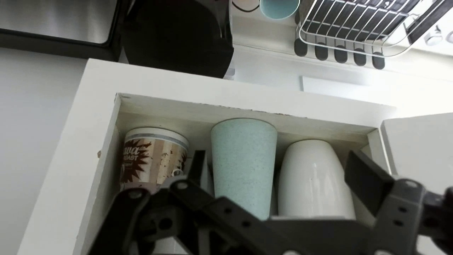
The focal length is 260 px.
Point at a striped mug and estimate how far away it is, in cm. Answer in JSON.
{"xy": [155, 156], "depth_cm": 32.8}
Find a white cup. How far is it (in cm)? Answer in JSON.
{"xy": [315, 180], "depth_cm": 32.2}
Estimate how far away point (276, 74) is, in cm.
74.3
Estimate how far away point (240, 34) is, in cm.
76.3
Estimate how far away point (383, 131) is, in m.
0.30
